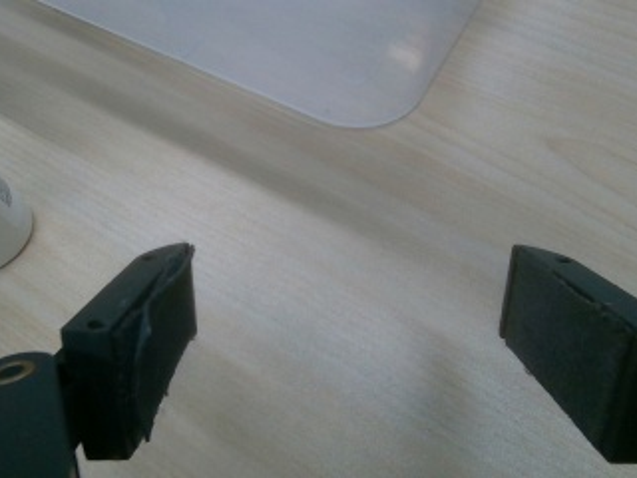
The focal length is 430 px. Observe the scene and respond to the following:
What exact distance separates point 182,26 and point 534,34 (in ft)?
0.511

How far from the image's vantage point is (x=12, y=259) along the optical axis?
13.2 cm

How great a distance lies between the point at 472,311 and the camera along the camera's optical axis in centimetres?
13.2

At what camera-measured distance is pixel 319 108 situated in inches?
6.56

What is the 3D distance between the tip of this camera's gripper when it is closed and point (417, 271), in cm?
3.6

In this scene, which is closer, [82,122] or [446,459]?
[446,459]

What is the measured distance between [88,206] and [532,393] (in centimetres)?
14.9

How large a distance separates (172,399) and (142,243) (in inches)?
1.95

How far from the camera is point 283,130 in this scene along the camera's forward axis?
0.161 m

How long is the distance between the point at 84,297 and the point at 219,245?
43 mm

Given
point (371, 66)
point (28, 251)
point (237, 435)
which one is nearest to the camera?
point (237, 435)

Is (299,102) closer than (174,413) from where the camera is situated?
No

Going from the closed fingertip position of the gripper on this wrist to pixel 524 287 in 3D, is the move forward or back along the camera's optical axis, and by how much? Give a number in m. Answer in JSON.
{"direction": "back", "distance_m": 0.024}

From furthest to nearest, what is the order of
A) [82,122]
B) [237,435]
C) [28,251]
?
[82,122], [28,251], [237,435]

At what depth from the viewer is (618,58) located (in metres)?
0.189

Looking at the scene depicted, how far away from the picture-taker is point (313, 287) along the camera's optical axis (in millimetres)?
133

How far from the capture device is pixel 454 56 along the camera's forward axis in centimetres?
18.5

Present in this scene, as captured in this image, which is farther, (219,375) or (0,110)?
(0,110)

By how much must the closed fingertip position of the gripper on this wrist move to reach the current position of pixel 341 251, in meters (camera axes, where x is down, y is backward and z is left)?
(-0.002, -0.027, -0.001)

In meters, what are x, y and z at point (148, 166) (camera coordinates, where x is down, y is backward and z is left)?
(-0.026, -0.150, 0.060)

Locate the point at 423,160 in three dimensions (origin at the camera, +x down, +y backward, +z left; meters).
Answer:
(-0.029, -0.158, -0.038)

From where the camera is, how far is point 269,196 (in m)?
0.147

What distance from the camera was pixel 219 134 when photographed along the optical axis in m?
0.159

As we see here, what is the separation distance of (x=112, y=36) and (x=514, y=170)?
0.171m

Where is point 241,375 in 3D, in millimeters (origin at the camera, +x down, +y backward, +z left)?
(38, -120, 21)

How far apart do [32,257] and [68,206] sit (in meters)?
0.020

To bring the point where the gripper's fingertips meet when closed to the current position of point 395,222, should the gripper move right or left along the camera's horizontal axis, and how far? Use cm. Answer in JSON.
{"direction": "right", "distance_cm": 1.9}
